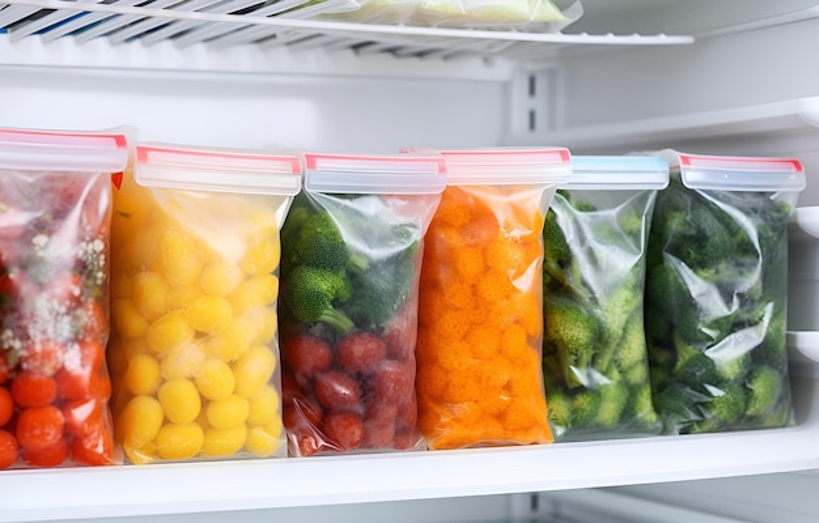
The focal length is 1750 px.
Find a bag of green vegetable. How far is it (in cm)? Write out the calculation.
Position in the image: (353, 301)
Edges: (338, 453), (369, 157)
Span in pixels = sqrt((369 - 338)^2 + (453 - 157)^2) = 298 px
Real span ≈ 21.6 cm
Depth = focal length * real span / span in pixels = 1750 * 21.6 / 298 = 126.8 cm
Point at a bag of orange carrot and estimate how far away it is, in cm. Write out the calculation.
Position in the image: (487, 300)
Edges: (471, 446), (500, 151)
Span in pixels = sqrt((500 - 471)^2 + (446 - 151)^2) = 296 px
Real span ≈ 22.4 cm
Depth = focal length * real span / span in pixels = 1750 * 22.4 / 296 = 132.4 cm
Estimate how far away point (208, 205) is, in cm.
122.8
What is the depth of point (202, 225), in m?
1.223
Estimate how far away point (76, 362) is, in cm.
117.6
